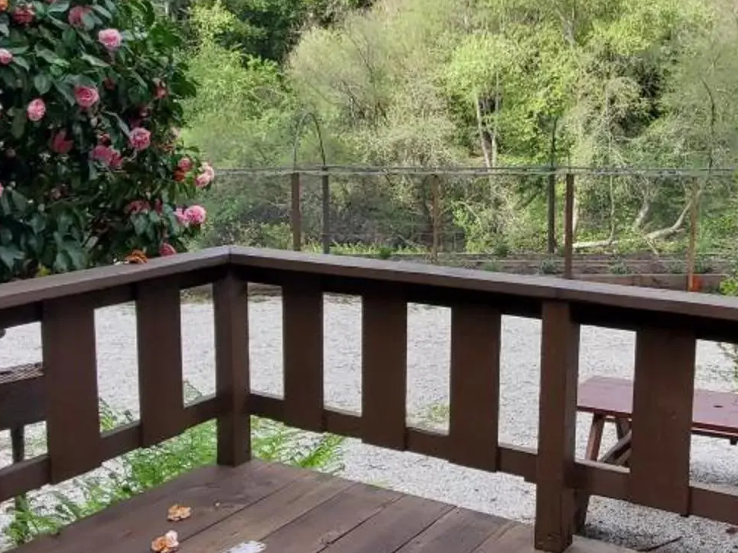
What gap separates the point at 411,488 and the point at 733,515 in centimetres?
252

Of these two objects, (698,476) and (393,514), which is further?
(698,476)

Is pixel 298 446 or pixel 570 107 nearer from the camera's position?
pixel 298 446

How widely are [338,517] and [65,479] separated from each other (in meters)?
0.70

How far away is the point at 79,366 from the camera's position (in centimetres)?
245

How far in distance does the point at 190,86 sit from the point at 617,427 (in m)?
2.46

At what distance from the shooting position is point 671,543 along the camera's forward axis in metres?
3.95

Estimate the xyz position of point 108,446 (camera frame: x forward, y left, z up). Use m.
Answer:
(2.56, 0.66, -0.44)

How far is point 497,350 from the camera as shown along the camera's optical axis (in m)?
2.32

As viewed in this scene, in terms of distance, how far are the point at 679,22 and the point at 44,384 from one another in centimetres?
1091

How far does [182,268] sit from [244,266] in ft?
0.61

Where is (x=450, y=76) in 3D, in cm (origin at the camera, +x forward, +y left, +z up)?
(1236, -118, 275)

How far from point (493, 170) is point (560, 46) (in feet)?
14.1

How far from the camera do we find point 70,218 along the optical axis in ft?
9.35

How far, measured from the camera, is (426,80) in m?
12.5

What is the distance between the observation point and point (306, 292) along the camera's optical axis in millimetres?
2583

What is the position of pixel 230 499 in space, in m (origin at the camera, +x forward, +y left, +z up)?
(2.68, 0.37, -0.62)

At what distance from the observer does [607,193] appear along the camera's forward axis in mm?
9375

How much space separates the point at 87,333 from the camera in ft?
8.09

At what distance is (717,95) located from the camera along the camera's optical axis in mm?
10732

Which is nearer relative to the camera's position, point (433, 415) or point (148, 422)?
point (148, 422)

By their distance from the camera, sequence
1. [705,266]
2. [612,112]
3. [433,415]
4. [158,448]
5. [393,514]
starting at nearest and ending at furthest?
[393,514] → [158,448] → [433,415] → [705,266] → [612,112]

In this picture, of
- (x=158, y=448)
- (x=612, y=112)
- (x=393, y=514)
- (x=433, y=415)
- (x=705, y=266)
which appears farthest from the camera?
(x=612, y=112)
